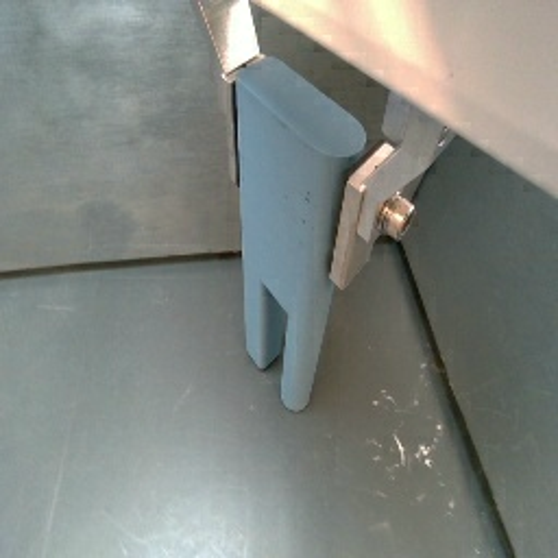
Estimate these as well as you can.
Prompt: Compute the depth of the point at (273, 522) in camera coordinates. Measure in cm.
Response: 19.2 centimetres

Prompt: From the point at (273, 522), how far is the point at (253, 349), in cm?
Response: 7.7 centimetres

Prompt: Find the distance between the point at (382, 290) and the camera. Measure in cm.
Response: 27.3 centimetres

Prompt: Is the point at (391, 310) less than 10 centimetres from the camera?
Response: nope

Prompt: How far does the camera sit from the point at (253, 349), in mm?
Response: 226 millimetres

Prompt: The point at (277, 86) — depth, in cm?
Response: 12.3 centimetres

